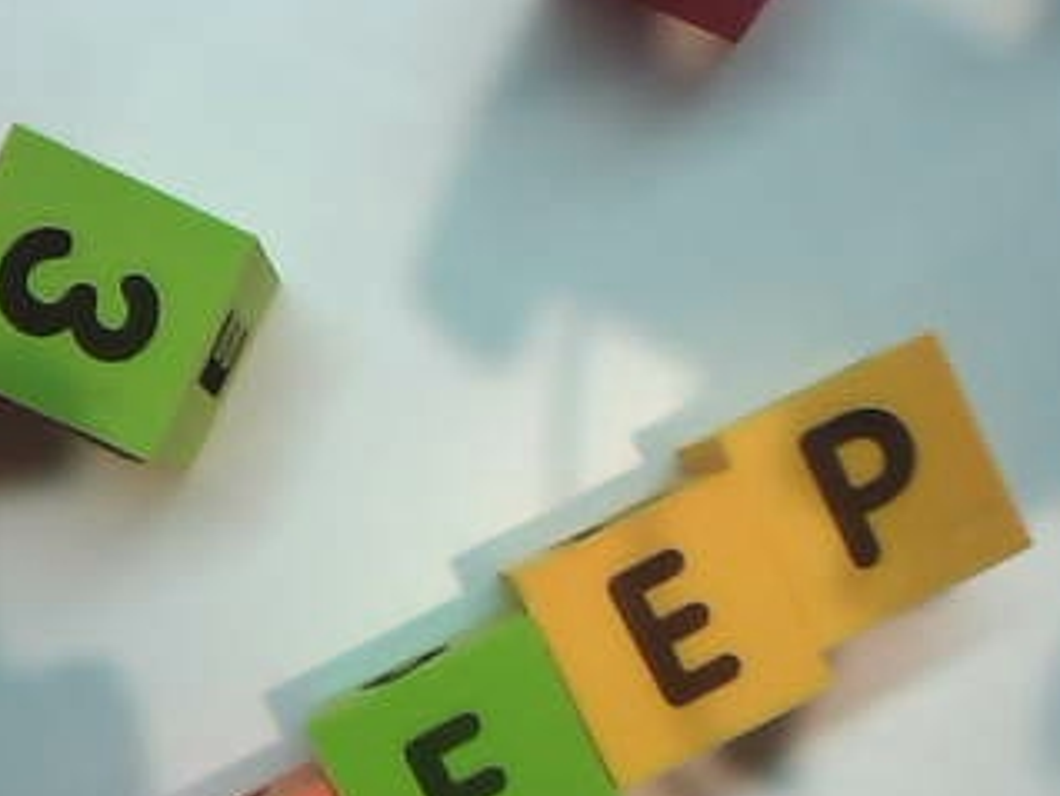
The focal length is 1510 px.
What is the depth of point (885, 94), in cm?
35.8
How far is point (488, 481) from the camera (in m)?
0.352
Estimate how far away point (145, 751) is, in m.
0.345
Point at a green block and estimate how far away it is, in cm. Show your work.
Location: (98, 301)
Endpoints: (44, 414), (151, 188)
Span in pixels = √((151 - 44)² + (414 - 188)²) = 250 px
Real span ≈ 4.8 cm
Depth = focal length · real span / span in pixels = 1510 · 4.8 / 250 = 29.0 cm
